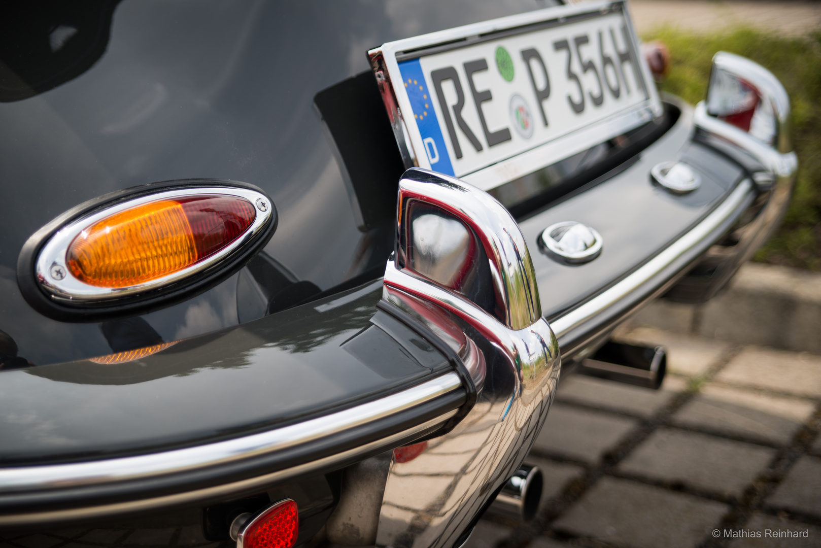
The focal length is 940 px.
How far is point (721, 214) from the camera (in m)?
0.887
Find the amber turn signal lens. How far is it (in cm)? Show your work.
Pixel: (156, 240)
Edges: (67, 265), (254, 210)
Apparent size = √((254 - 67)² + (265 - 210)²) = 195 px
Actual size ≈ 12.6 cm
Depth = focal length · actual size / apparent size = 940 · 12.6 / 195 = 60.7 cm
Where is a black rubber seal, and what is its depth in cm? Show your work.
Pixel: (145, 297)
Edges: (20, 287), (276, 226)
Apparent size = √((276 - 20)² + (287 - 226)²) = 263 px
Actual size ≈ 17.0 cm
Depth = focal length · actual size / apparent size = 940 · 17.0 / 263 = 60.8 cm
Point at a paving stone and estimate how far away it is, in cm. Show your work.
Pixel: (698, 461)
Edges: (629, 456), (765, 466)
Apparent size = √((765 - 629)² + (466 - 456)²) = 136 px
Actual size ≈ 16.3 cm
Depth = focal length · actual size / apparent size = 940 · 16.3 / 136 = 112.7 cm
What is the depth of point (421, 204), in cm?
62.1
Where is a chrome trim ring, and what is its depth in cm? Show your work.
Pixel: (98, 293)
Edges: (37, 277), (270, 204)
Apparent size = √((270 - 37)² + (277 - 204)²) = 244 px
Actual size ≈ 15.5 cm
Depth = focal length · actual size / apparent size = 940 · 15.5 / 244 = 59.7 cm
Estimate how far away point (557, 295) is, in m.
0.723
